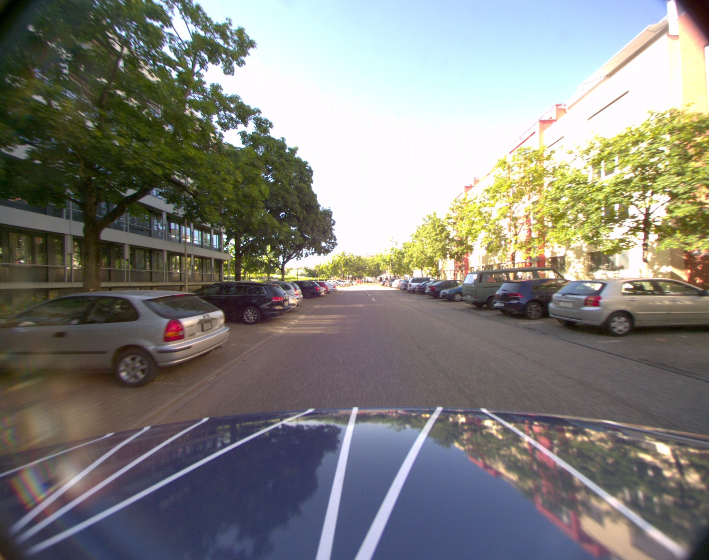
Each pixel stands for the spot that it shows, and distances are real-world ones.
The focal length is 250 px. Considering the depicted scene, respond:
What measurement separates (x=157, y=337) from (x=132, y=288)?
75.3 ft

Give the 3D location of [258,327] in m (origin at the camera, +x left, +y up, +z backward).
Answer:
(3.51, -1.59, -8.94)

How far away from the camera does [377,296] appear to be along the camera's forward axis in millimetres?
23330

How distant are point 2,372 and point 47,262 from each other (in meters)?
18.0

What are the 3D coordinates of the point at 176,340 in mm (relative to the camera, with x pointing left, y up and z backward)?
(2694, -859, -3746)

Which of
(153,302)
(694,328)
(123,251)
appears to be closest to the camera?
(153,302)

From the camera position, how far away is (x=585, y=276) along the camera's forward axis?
19.2 meters

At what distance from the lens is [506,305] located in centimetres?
918

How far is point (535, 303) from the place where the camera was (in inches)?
341

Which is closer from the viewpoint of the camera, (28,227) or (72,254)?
(28,227)

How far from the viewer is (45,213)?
14887 mm

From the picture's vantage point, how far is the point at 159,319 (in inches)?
151

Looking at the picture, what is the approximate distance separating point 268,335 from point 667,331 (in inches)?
413

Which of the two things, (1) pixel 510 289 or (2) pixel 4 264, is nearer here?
(1) pixel 510 289

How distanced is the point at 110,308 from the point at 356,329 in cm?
610

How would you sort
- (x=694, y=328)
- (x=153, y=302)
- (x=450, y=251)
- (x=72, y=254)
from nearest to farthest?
1. (x=153, y=302)
2. (x=694, y=328)
3. (x=72, y=254)
4. (x=450, y=251)

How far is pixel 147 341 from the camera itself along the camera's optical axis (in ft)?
11.6

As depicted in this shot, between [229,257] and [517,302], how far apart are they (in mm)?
33924

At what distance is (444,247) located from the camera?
3162 centimetres

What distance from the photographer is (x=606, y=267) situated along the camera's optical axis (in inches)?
703

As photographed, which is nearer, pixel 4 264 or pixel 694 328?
pixel 694 328

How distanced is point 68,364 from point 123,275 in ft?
71.9

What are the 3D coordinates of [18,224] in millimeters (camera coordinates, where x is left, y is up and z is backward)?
(17307, 3001, -12776)
